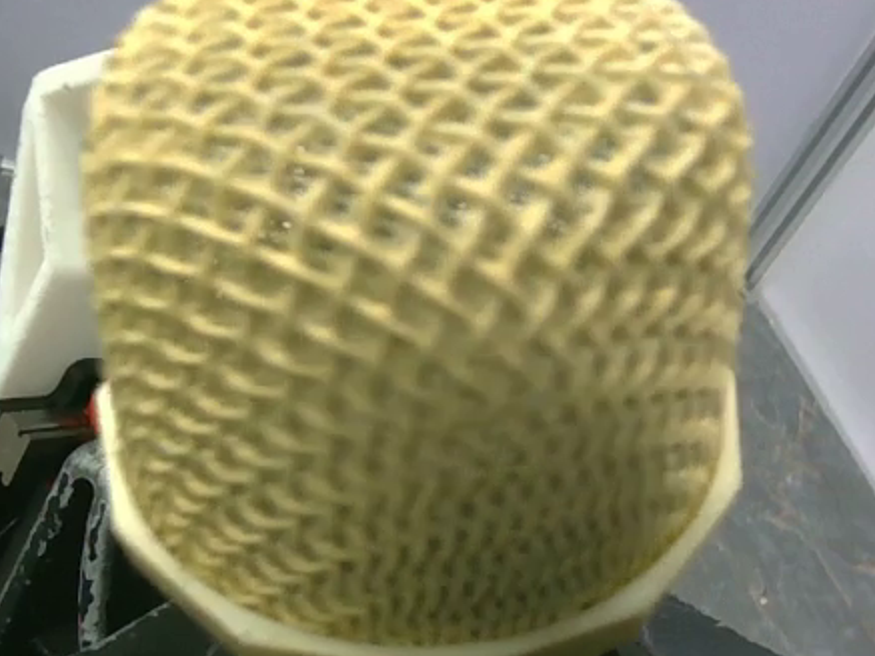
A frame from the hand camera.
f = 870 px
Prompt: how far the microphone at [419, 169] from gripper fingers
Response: Roughly 10.2 centimeters

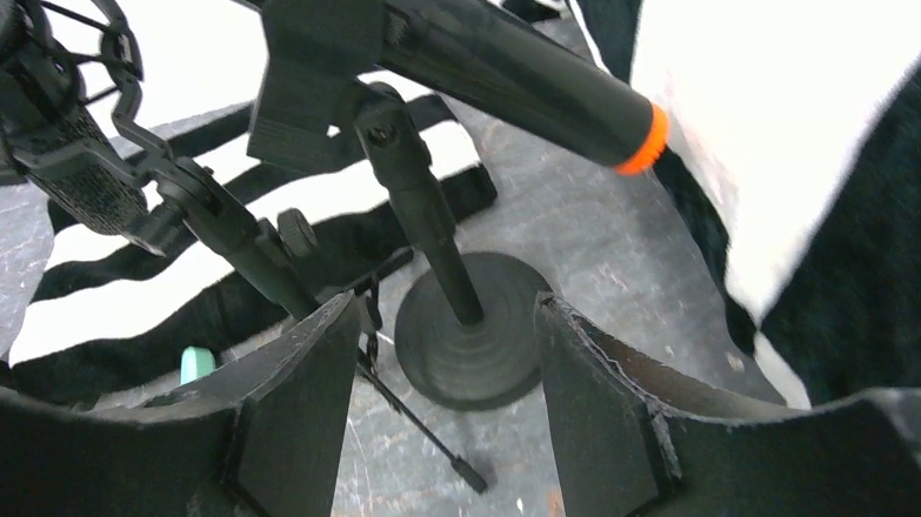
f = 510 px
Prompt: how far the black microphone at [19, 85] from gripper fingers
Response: Roughly 16.8 centimeters

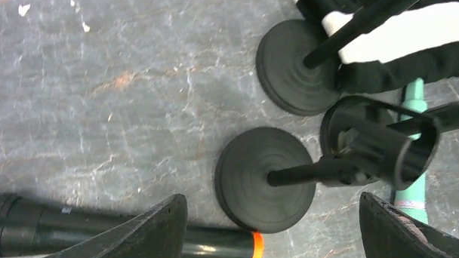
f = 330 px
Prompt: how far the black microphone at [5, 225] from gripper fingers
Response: Roughly 20.5 centimeters

